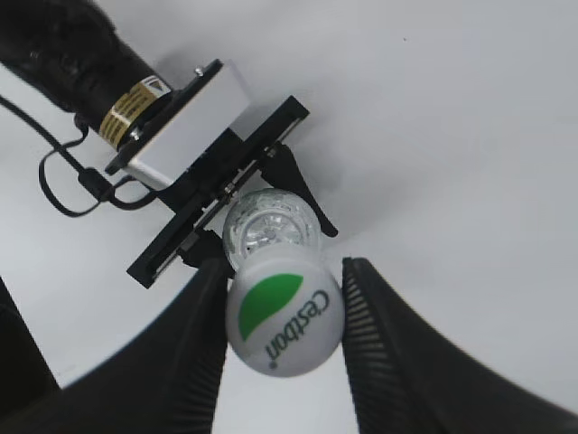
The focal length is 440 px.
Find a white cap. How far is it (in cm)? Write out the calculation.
Location: (284, 316)
Edge pixels: (285, 243), (285, 376)
Span in the image = 376 − 243 = 133 px
Actual span ≈ 3.3 cm
Depth = focal length × actual span / span in the image = 440 × 3.3 / 133 = 10.9 cm
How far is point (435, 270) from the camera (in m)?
0.358
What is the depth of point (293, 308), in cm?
10.8
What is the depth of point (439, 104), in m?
0.367
